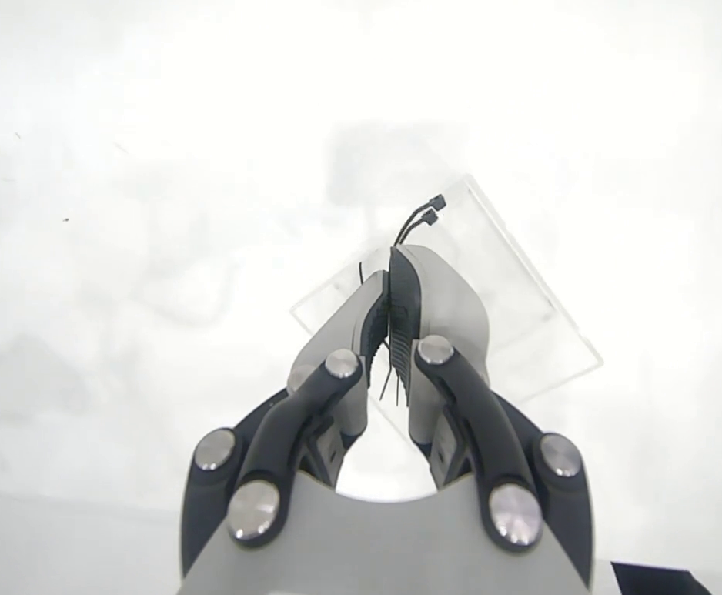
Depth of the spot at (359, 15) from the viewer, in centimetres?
Its depth is about 13.6 cm.

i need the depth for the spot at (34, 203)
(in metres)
Maybe 0.210 m.

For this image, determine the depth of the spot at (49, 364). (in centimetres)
It's about 26.1 cm away.

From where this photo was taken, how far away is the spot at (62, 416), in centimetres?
The camera is 28.1 cm from the spot at (62, 416).

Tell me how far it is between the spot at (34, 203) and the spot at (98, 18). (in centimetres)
They're about 11.2 cm apart.

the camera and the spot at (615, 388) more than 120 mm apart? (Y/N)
Y

